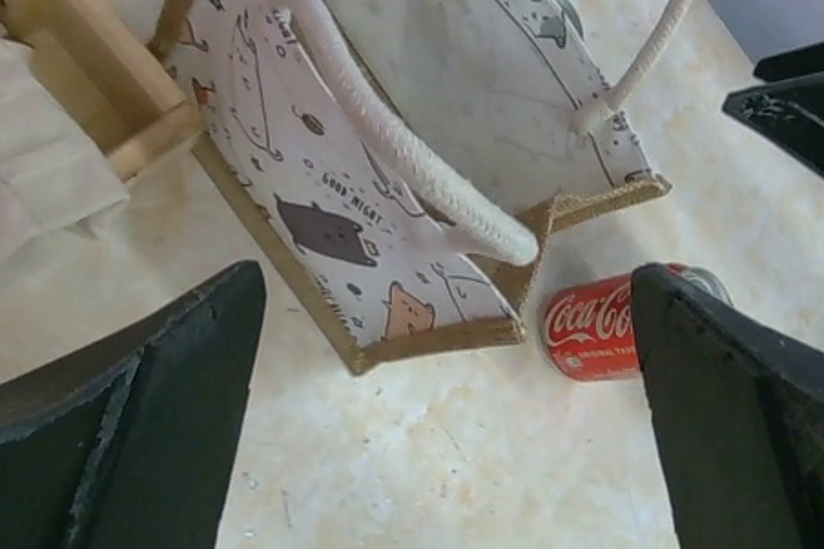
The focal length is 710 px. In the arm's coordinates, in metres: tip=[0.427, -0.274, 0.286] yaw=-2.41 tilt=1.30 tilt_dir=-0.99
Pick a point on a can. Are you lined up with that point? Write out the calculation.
Can: pixel (589, 341)
Where the gripper would land, going straight down: (212, 397)
Offset right in the picture ≈ 0.215 m
Offset up in the picture ≈ 0.041 m
Picture right, in the arm's axes = (cos(yaw), sin(yaw)) = (cos(-2.41), sin(-2.41)) = (-0.744, -0.668)
Picture up, in the arm's axes = (-sin(yaw), cos(yaw)) = (0.668, -0.744)
Move = offset right × picture right + offset up × picture up = 0.215 × (-0.744, -0.668) + 0.041 × (0.668, -0.744) = (-0.133, -0.174) m
New position = tip + move = (0.427, -0.274) + (-0.133, -0.174) = (0.294, -0.448) m
Length of the move = √((-0.133)² + (-0.174)²) = 0.219 m
Lined up (within 0.02 m)? 0.219 ≥ 0.02, so no
